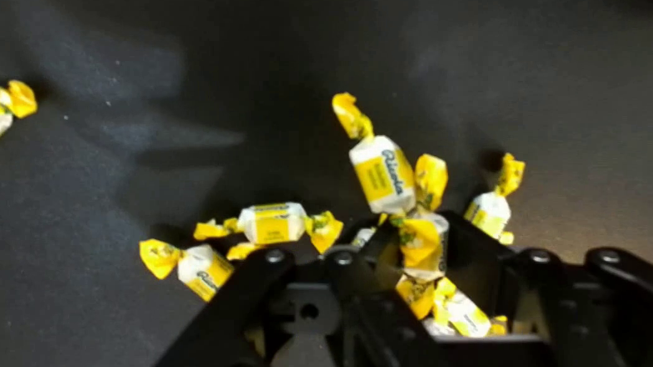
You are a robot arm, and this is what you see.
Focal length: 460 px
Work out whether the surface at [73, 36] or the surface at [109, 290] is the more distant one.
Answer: The surface at [109, 290] is deeper.
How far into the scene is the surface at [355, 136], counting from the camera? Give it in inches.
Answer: Roughly 7.0 inches from the viewpoint.
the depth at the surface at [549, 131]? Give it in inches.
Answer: It's about 7.8 inches away.
